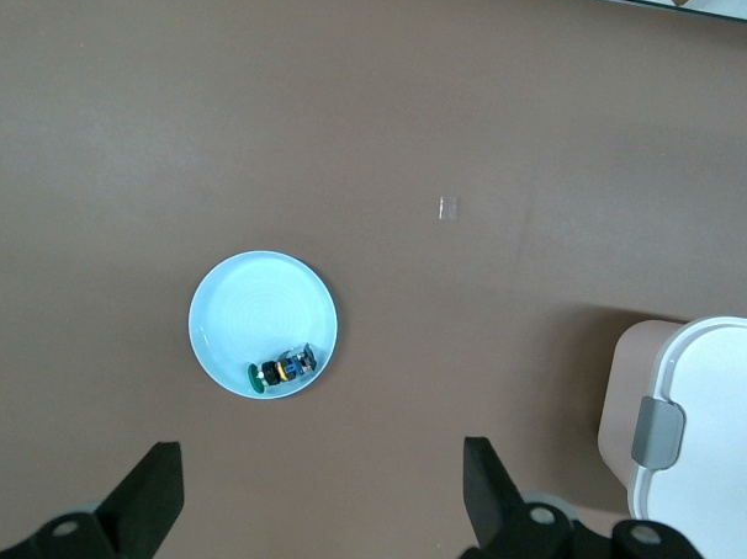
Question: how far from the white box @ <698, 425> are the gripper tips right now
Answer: 43.5cm in a straight line.

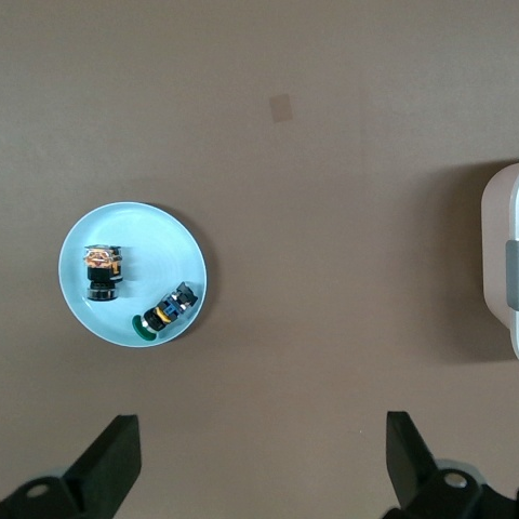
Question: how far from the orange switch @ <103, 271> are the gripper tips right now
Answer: 40.6cm in a straight line.

